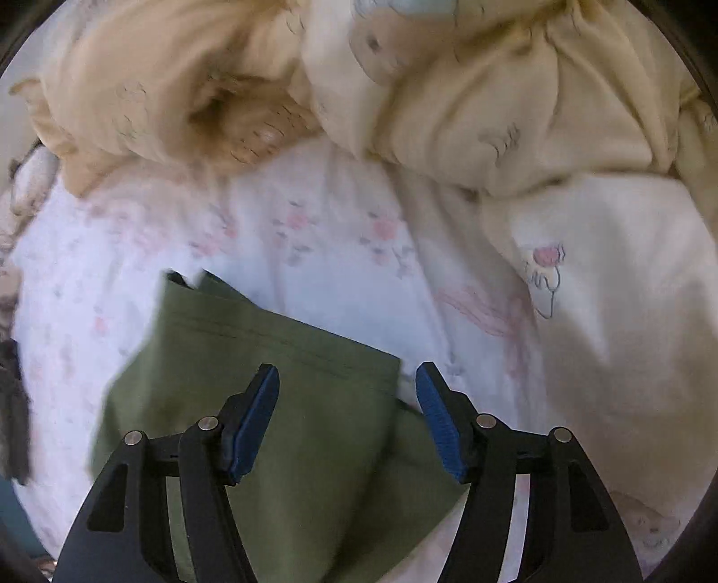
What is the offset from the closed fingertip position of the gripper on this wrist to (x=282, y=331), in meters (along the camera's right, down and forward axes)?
(-0.042, -0.016, 0.038)

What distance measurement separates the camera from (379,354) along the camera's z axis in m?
0.17

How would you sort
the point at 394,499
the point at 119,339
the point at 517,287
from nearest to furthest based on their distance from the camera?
the point at 394,499
the point at 517,287
the point at 119,339

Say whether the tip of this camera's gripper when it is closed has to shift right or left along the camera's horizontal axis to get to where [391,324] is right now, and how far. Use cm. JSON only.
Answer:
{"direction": "right", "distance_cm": 2.7}

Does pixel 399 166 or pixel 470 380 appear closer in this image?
pixel 470 380

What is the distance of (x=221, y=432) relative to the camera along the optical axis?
0.07 meters

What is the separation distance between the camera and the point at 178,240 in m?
0.23

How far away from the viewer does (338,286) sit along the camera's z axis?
0.629ft

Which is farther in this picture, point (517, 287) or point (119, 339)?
point (119, 339)

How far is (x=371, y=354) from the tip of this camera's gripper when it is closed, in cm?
3.9

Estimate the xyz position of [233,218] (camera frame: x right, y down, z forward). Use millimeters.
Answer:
(-100, -69, 219)

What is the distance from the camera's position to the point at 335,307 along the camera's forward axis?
18.8 centimetres

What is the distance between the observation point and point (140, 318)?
0.691 feet

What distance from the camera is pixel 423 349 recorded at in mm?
175

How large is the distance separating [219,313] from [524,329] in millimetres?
208

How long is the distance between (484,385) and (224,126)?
0.30 m

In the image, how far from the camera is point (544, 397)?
0.15 m

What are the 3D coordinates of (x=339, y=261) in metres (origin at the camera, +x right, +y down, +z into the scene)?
(-0.006, -0.026, 0.196)

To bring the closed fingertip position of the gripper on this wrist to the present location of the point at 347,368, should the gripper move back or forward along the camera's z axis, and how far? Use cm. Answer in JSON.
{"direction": "forward", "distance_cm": 3.4}

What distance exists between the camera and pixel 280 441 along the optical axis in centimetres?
14.1

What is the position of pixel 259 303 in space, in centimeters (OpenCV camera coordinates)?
(-6.6, 0.4, 19.7)

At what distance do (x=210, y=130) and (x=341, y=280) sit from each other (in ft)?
0.61

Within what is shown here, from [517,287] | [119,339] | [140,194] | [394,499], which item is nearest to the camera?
[394,499]

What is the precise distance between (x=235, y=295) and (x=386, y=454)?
0.504 feet

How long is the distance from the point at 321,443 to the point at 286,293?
10.5 centimetres

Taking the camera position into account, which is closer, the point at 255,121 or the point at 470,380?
the point at 470,380

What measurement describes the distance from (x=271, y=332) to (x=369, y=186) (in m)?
0.14
